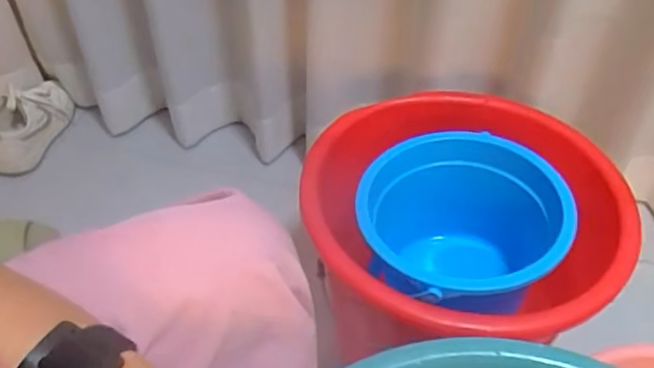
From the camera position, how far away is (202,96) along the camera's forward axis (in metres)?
1.07

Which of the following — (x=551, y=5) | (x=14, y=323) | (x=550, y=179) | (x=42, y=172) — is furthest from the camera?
(x=42, y=172)

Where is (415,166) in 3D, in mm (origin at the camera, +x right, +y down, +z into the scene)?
(99, -19, 678)

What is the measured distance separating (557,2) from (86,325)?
2.884 ft

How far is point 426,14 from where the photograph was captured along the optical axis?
975 millimetres

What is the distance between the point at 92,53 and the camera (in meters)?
1.03

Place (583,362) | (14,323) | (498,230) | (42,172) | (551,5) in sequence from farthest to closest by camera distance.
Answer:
1. (42,172)
2. (551,5)
3. (498,230)
4. (583,362)
5. (14,323)

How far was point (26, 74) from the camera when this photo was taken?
108.0 centimetres

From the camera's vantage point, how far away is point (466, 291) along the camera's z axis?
532mm

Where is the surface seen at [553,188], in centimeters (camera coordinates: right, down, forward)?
(23.8, 0.4, 63.6)

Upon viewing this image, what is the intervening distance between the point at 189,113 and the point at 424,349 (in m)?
0.77

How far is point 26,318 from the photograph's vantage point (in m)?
0.28

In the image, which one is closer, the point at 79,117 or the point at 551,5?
the point at 551,5

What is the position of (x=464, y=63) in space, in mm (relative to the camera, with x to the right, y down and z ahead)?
(242, -211, 1065)

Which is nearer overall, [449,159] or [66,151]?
[449,159]

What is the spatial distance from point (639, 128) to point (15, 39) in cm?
103.2

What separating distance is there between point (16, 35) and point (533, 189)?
888mm

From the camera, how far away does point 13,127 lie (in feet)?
3.45

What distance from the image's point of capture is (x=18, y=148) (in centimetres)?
104.1

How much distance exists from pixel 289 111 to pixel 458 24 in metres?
0.32

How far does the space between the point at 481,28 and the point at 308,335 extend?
75.4 cm

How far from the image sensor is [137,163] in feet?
3.60

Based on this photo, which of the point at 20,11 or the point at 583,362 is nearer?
the point at 583,362
